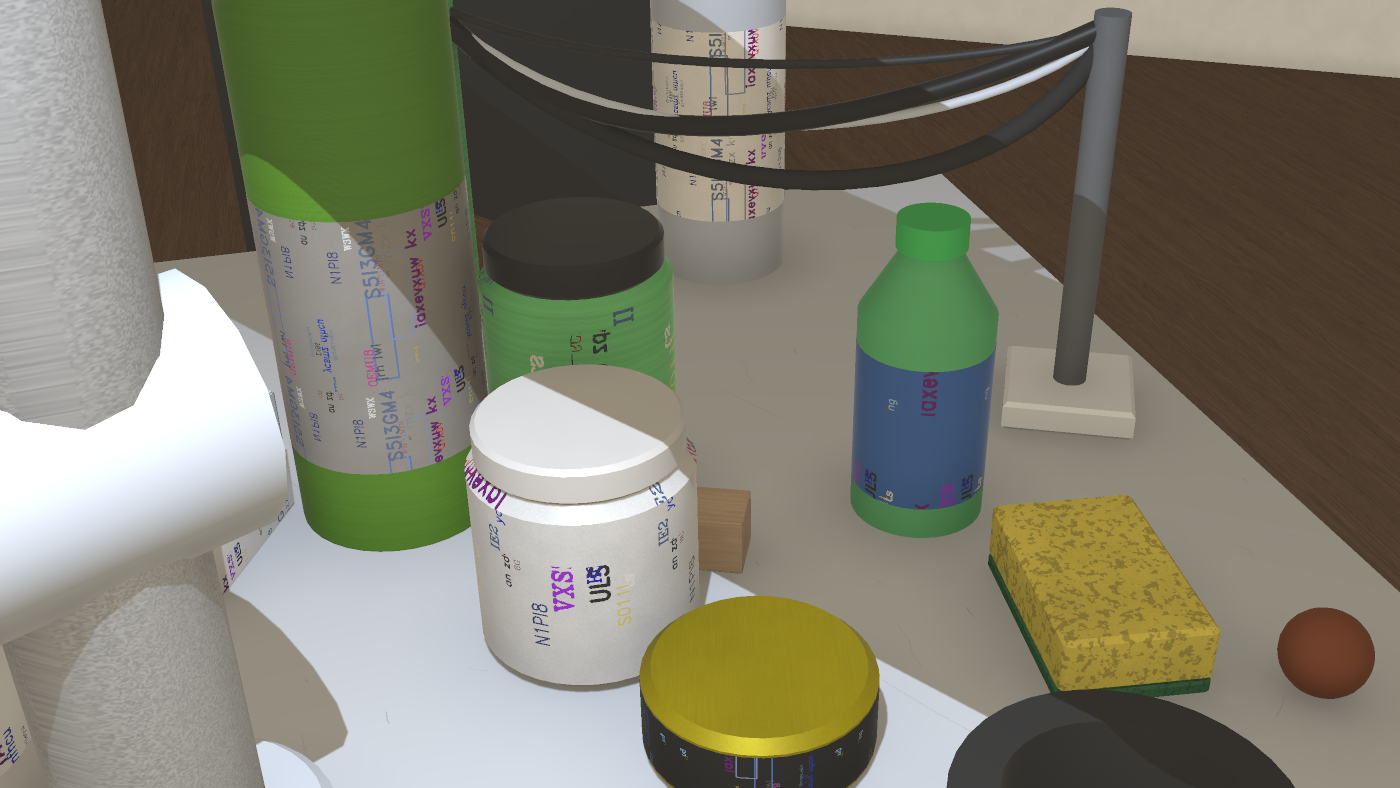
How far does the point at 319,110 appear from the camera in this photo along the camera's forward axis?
0.55m

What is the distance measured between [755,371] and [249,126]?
31.0cm

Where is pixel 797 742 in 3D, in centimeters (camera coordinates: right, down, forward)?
(3.2, 11.5, 49.3)

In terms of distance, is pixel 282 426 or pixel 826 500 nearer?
pixel 826 500

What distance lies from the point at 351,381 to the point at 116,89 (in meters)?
0.27

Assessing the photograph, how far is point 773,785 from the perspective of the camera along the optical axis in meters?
0.50

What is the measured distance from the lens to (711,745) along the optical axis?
1.622ft

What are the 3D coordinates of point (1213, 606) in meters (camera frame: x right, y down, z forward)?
(0.209, 0.086, 0.604)

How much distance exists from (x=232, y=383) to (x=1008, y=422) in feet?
1.44

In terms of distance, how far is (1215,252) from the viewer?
2.50 metres

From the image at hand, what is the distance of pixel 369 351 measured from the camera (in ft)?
1.97

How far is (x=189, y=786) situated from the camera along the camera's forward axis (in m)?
0.42

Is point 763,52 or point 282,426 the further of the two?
point 763,52

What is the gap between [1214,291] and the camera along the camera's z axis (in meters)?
2.37

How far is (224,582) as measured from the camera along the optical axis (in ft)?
2.04

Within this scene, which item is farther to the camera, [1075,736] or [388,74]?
[388,74]

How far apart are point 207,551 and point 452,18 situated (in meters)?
0.39
